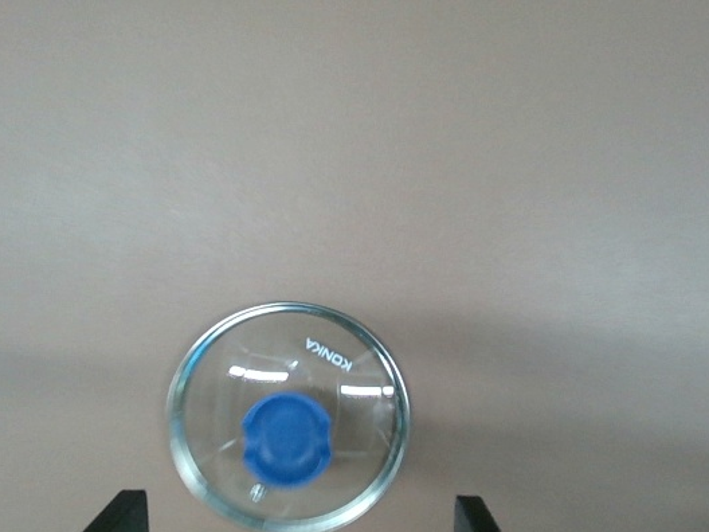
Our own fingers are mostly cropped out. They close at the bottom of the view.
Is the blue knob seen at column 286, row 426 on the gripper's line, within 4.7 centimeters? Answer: Yes
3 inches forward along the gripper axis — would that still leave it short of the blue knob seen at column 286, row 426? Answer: Yes
